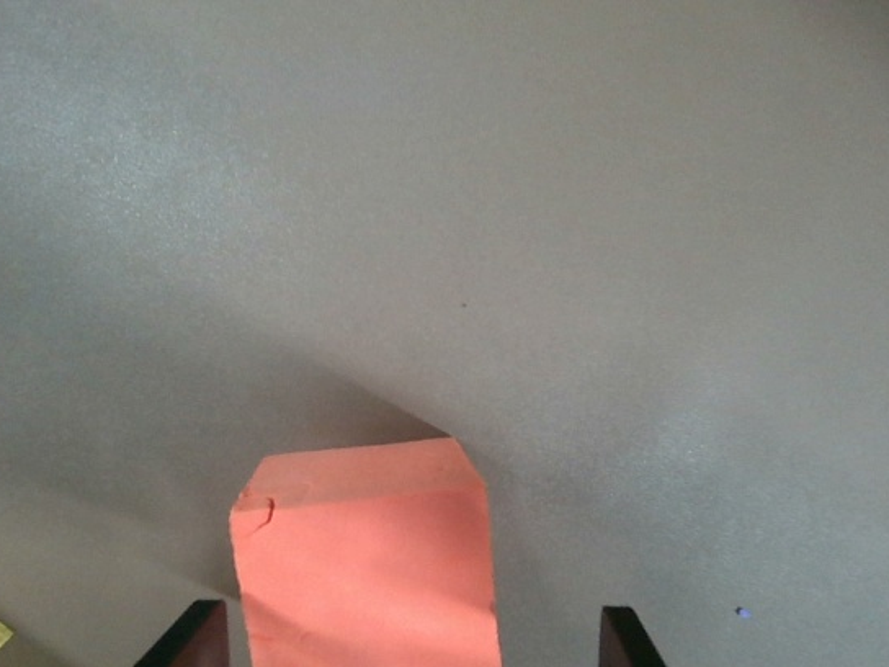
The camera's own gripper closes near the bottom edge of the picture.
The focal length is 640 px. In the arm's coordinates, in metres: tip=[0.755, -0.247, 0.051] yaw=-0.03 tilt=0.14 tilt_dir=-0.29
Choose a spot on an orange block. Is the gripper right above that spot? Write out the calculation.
Orange block: pixel (363, 555)
Spot straight below the gripper: (414, 638)
Offset right in the image ≈ -0.012 m
Offset up in the image ≈ 0.027 m
Image right, in the arm's axes = (cos(yaw), sin(yaw)) = (cos(-0.03), sin(-0.03)) = (1.000, -0.030)
Image up, in the arm's axes = (-sin(yaw), cos(yaw)) = (0.030, 1.000)
Move = offset right · image right + offset up · image up = -0.012 · (1.000, -0.030) + 0.027 · (0.030, 1.000) = (-0.011, 0.027) m
New position = tip + move = (0.755, -0.247) + (-0.011, 0.027) = (0.744, -0.220) m
Length of the move = √((-0.011)² + 0.027²) = 0.029 m
Lined up (within 0.02 m)? 0.029 ≥ 0.02, so no
